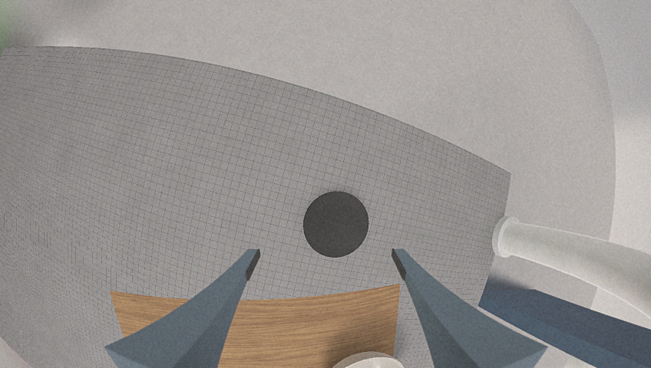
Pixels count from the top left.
the coaster at [335, 224] camera range (inches):
14.0
the surface at [141, 280] to the surface at [94, 276] straight line (inches):
4.2
measured depth of the surface at [141, 280] (inches):
11.6
the surface at [169, 134] depth estimate (inches):
12.1
nearest to cam (the surface at [389, 158]|the surface at [521, 304]):
surface at [389, 158]
measured distance the surface at [451, 133] to the coaster at [335, 224] (inches):
40.3
